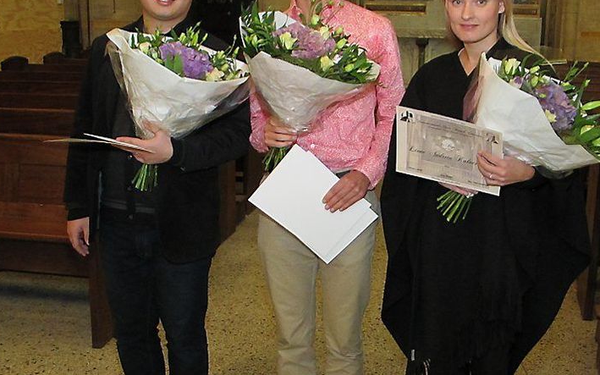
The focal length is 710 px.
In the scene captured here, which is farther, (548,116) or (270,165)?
(270,165)

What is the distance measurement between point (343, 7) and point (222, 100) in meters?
0.46

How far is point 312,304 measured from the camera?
2.30 metres

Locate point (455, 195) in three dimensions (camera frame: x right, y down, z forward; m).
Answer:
(0.44, 0.02, 1.99)

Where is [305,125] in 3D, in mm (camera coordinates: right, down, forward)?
(15, -178, 2032)

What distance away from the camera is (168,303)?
2.28m

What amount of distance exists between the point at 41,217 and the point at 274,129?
2.01 meters

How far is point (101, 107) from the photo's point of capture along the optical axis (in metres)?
2.19

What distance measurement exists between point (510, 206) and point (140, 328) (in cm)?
124

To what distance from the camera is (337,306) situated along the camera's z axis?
88.1 inches

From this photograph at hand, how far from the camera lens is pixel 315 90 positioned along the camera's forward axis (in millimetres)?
1839

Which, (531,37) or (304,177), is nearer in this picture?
(304,177)

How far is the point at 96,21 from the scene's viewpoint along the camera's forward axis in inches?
431

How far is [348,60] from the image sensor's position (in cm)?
179

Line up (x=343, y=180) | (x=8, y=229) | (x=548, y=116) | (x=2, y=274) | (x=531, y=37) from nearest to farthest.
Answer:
(x=548, y=116) < (x=343, y=180) < (x=8, y=229) < (x=2, y=274) < (x=531, y=37)

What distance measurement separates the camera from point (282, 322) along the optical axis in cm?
227

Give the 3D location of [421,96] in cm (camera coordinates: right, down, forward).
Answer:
(36, -27, 209)

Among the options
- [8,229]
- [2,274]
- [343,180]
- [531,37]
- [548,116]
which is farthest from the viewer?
[531,37]

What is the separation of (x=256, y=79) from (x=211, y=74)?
124 millimetres

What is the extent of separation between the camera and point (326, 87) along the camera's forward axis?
1821 mm

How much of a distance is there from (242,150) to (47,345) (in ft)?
5.84

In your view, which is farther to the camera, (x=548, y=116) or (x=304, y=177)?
(x=304, y=177)

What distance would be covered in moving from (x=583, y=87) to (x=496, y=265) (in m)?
0.54
